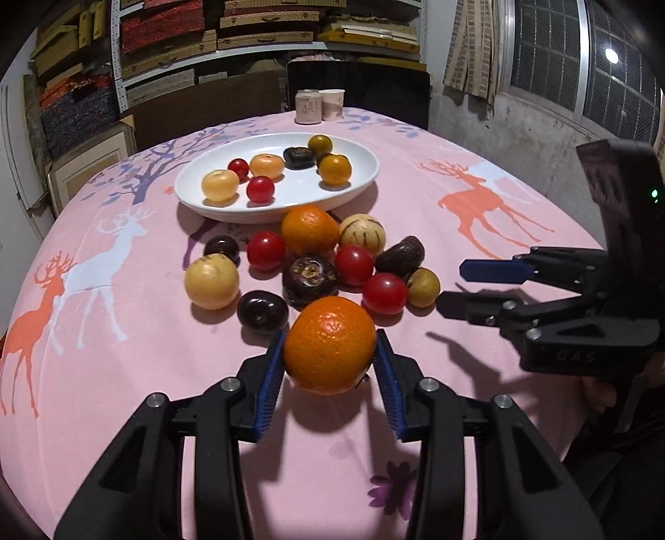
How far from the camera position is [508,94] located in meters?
0.942

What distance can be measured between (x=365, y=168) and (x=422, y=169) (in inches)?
4.71

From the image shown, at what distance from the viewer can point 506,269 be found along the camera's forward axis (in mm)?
153

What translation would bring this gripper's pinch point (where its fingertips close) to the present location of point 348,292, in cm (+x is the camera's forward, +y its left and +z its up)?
(5.9, -1.5, 2.1)

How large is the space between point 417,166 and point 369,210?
17.2 cm

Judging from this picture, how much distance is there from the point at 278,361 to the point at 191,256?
6.73 inches

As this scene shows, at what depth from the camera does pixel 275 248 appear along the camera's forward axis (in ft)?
0.636

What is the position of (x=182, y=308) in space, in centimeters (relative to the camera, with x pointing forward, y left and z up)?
(17.6, 11.5, -2.7)

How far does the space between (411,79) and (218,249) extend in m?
1.767

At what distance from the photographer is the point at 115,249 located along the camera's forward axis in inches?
8.74

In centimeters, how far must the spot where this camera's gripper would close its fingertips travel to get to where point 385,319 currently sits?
5.9

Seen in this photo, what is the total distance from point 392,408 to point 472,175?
0.416 m

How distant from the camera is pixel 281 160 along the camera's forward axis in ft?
0.980

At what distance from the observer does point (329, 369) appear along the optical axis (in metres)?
0.093

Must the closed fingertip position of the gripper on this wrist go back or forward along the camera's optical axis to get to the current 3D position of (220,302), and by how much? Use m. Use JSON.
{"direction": "forward", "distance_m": 0.033}

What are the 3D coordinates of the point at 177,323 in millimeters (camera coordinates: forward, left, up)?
(166, 114, -37)

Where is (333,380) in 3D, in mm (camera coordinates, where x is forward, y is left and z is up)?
(95, -2, -42)

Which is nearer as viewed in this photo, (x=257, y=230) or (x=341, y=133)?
(x=257, y=230)

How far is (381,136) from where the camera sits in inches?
18.89

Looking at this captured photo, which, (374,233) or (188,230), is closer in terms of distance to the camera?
(374,233)

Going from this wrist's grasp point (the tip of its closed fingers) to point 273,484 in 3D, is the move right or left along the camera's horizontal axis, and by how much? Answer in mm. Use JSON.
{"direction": "left", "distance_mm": 28}

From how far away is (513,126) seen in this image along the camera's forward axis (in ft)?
3.298

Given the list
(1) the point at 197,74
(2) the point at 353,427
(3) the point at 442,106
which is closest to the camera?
(2) the point at 353,427

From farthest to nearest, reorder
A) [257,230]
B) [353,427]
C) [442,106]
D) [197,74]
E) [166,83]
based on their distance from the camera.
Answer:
[442,106] → [197,74] → [166,83] → [257,230] → [353,427]

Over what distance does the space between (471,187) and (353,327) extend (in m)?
0.345

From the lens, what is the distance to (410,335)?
0.165 metres

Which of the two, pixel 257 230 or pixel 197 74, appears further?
pixel 197 74
